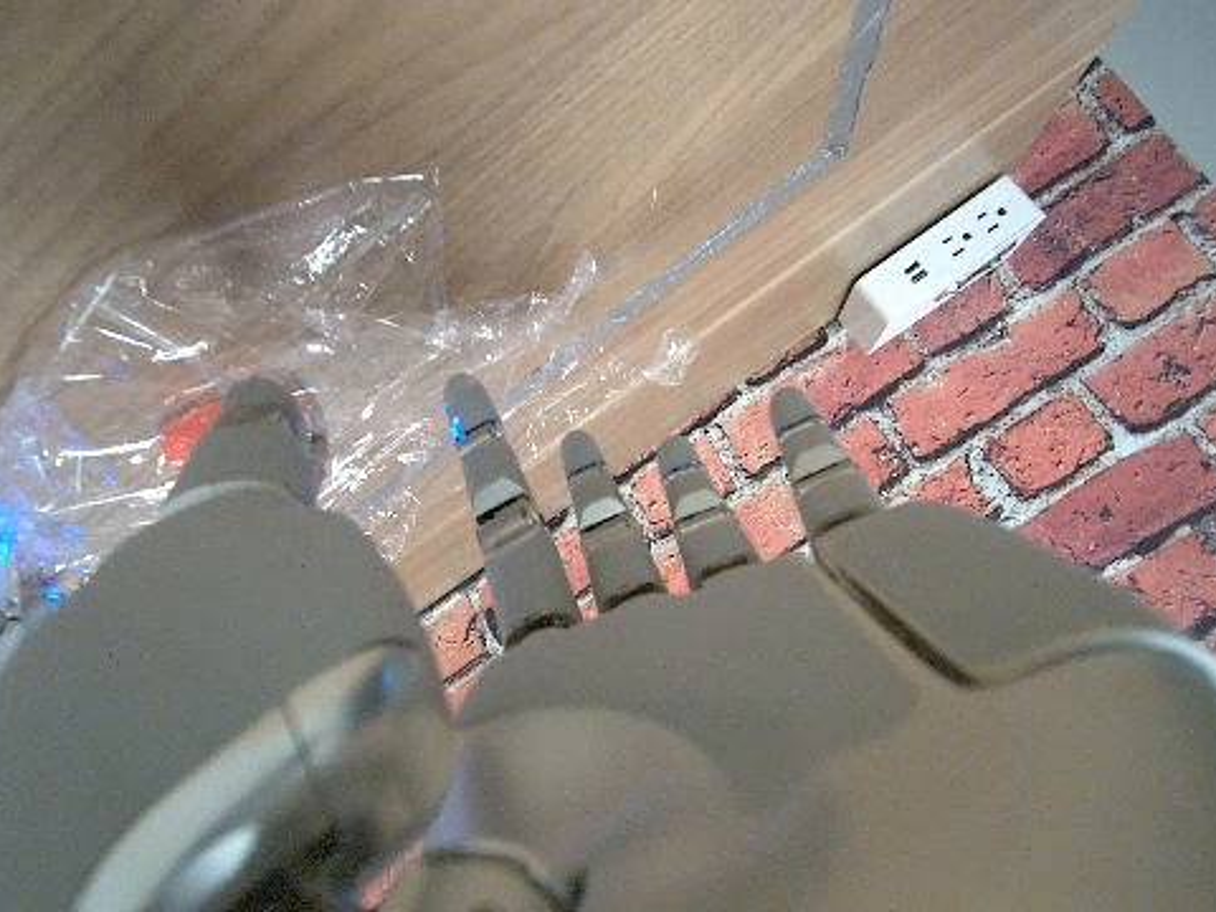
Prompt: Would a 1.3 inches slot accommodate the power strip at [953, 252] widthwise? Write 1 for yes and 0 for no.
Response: 0

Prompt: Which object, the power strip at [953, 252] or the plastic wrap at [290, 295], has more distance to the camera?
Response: The power strip.

